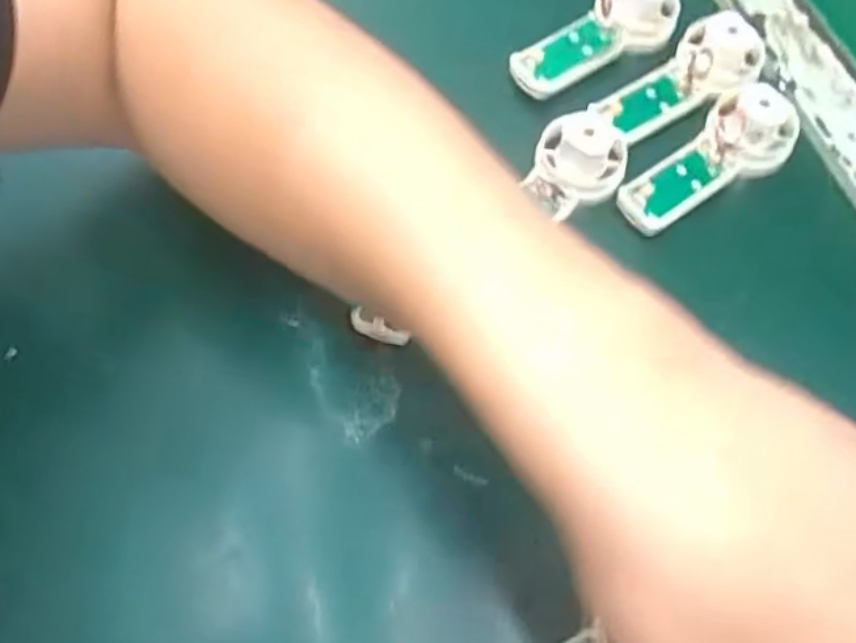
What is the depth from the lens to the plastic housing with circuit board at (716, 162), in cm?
36.5
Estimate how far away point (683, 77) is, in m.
0.37
